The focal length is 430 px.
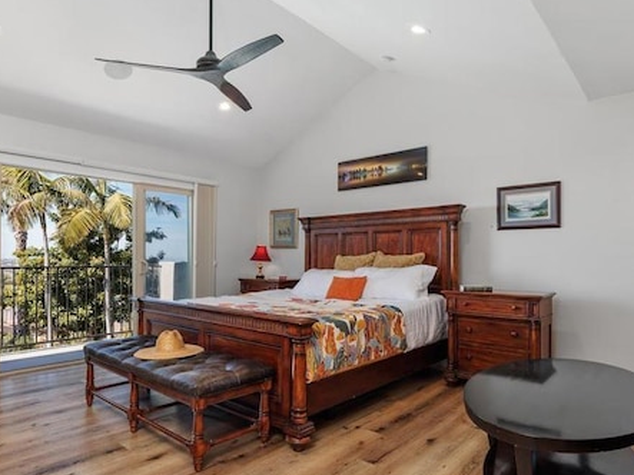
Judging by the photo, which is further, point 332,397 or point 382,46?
point 382,46

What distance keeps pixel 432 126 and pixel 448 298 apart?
189 centimetres

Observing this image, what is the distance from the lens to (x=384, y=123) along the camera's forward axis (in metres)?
4.99

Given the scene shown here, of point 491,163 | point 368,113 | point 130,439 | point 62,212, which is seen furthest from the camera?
point 62,212

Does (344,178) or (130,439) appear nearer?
(130,439)

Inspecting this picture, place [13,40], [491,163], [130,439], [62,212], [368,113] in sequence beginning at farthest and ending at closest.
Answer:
[62,212], [368,113], [491,163], [13,40], [130,439]

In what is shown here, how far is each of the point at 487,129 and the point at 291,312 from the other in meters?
2.61

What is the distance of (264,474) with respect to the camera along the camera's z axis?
2.20m

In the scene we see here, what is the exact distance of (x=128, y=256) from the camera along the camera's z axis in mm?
6913

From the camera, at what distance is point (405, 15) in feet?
9.64

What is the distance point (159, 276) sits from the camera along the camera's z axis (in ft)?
18.0

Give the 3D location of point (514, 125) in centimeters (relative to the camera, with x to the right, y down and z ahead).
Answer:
(182, -102, 397)

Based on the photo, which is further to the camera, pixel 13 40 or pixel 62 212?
pixel 62 212

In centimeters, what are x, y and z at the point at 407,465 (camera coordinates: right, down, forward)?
(49, 124, 226)

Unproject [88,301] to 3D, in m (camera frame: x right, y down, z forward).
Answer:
(-3.24, 0.92, 6.25)

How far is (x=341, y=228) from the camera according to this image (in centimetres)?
509

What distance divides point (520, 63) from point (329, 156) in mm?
2679

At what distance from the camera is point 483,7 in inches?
102

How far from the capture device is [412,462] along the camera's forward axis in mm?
2287

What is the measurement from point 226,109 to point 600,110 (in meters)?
3.57

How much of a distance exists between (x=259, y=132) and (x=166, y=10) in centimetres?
211

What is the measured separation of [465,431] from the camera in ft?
8.77

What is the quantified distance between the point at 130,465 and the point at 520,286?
3.35 metres
